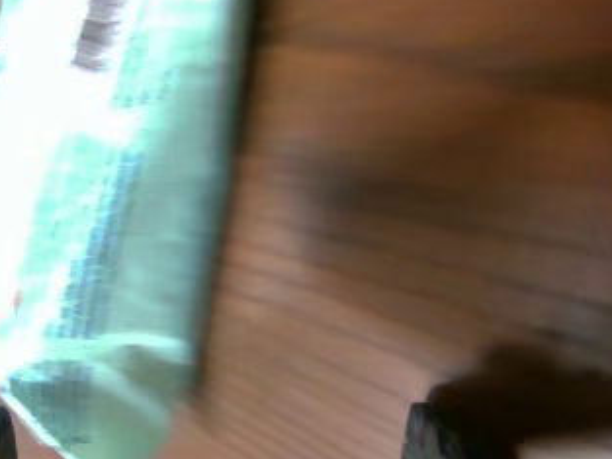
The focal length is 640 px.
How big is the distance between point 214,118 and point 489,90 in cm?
4.7

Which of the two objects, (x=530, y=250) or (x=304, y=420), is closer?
(x=530, y=250)

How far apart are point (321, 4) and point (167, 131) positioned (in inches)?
1.28

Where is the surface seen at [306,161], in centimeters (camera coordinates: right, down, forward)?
(0.0, -1.1, 10.6)

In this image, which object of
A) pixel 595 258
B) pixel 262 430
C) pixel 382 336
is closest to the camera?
pixel 595 258

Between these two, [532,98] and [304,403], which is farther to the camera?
[304,403]

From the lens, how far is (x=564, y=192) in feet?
0.26

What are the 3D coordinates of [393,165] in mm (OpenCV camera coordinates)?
(12, -9, 94)

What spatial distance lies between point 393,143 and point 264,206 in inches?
1.19

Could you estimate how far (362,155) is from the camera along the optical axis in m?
0.10

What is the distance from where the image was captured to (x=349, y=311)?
0.345ft

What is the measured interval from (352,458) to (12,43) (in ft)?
0.33

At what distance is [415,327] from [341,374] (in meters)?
0.02

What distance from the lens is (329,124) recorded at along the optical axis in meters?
0.10

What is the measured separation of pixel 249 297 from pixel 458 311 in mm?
44

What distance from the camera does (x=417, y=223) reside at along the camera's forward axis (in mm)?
93

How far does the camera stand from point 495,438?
91 millimetres

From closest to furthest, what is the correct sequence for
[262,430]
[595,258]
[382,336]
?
1. [595,258]
2. [382,336]
3. [262,430]

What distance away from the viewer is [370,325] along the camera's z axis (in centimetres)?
10.3

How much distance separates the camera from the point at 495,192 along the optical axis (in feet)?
0.28

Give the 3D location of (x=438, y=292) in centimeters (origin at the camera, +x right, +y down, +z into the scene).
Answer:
(1.8, 0.9, 9.3)

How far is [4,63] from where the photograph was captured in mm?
121
